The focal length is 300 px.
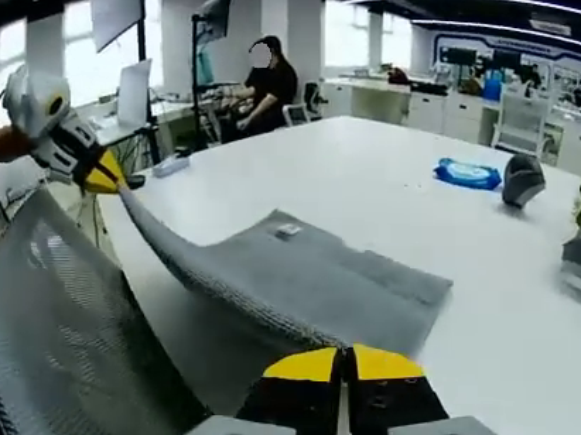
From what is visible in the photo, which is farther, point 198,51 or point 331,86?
point 331,86

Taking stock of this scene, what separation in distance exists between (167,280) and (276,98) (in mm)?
2191

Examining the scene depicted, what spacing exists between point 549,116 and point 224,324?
2989mm

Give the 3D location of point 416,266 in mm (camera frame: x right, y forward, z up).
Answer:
(185, 412, -73)

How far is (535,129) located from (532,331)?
263.7 cm

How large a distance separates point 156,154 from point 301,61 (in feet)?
12.868

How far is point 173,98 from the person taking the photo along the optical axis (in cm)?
301.3

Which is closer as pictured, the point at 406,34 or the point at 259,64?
the point at 259,64

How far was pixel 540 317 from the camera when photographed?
0.915ft

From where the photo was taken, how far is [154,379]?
281 mm

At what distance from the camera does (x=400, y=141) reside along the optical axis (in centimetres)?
100.2

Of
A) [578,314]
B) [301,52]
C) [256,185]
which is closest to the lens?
[578,314]

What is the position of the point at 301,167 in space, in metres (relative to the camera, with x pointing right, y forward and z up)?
(0.030, 0.809, 0.137)

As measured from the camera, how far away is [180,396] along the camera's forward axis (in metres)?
0.274

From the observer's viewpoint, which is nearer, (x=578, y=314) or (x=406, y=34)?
(x=578, y=314)

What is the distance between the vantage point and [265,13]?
4.172 meters

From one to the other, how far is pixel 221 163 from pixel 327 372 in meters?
0.858

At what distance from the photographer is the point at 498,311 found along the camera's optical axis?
1.010ft

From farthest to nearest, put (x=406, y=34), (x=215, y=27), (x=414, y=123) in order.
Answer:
1. (x=406, y=34)
2. (x=414, y=123)
3. (x=215, y=27)

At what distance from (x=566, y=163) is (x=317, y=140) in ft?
7.640

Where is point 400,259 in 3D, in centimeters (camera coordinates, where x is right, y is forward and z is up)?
(16.6, 43.0, -6.4)

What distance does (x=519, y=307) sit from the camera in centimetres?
30.4

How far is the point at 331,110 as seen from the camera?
370.6cm
